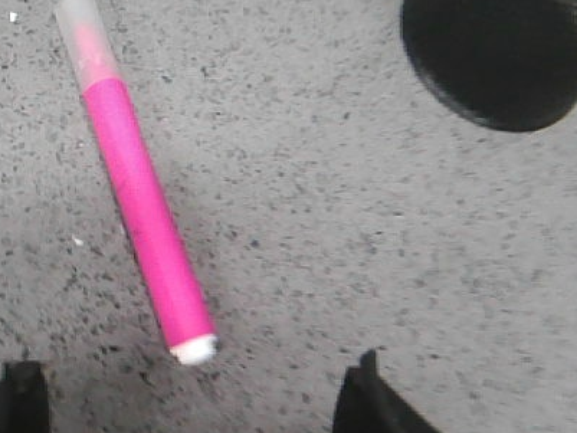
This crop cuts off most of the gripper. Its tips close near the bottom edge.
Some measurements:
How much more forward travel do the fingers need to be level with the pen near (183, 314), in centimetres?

~9.8 centimetres

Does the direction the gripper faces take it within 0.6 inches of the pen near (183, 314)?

nope

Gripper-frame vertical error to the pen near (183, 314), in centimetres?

down: 3.5 centimetres

